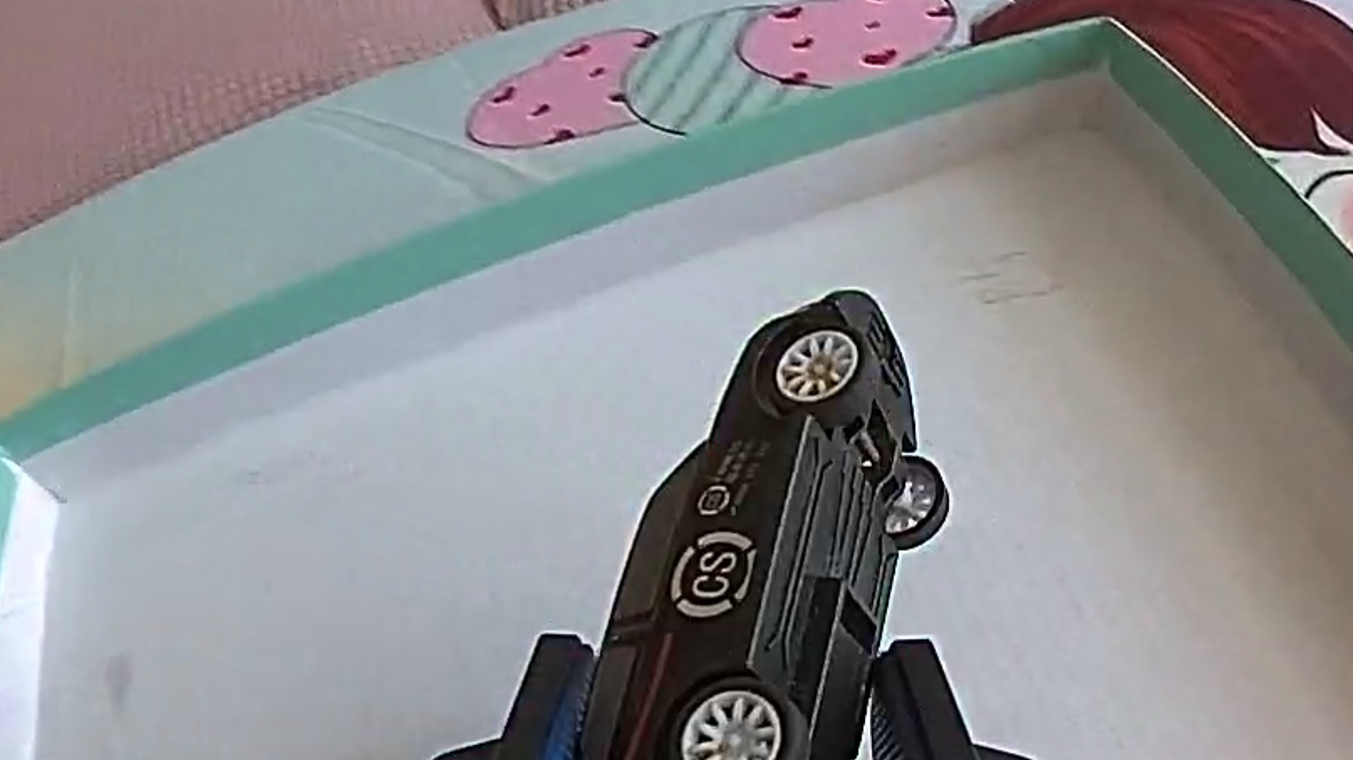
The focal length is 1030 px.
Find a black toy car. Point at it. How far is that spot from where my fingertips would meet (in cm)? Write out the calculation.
Where the fingertips would meet: pixel (730, 680), depth ~ 12.9 cm
Black toy car: pixel (755, 586), depth ~ 10.1 cm
Forward = object depth - fingertip depth = 10.1 - 12.9 = -2.8 cm
Right of the fingertips ~ 0.2 cm
Down from the fingertips ~ -1.8 cm
Straight-line distance = sqrt(forward**2 + right**2 + down**2) = sqrt((-2.8)**2 + 0.2**2 + (-1.8)**2) = 3.3 cm
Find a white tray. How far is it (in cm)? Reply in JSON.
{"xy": [243, 577], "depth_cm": 20.2}
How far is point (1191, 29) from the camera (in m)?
0.252
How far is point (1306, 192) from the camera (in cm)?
20.7
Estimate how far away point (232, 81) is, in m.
0.390
